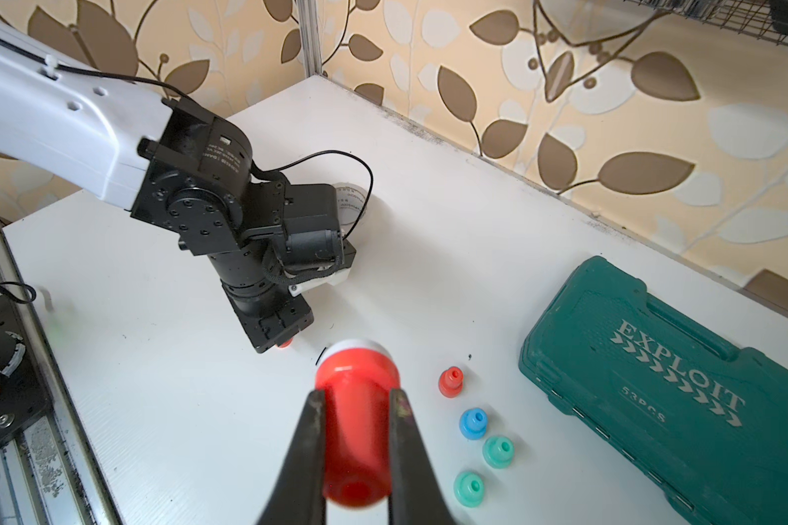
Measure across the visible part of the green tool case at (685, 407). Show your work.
True size ~ 17.2 cm
Edge pixels: (646, 474), (726, 341)
Size in pixels = sqrt((726 - 646)**2 + (474 - 341)**2) = 155 px
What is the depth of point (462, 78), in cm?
63.6
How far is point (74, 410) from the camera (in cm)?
39.3
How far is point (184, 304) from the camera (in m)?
0.48
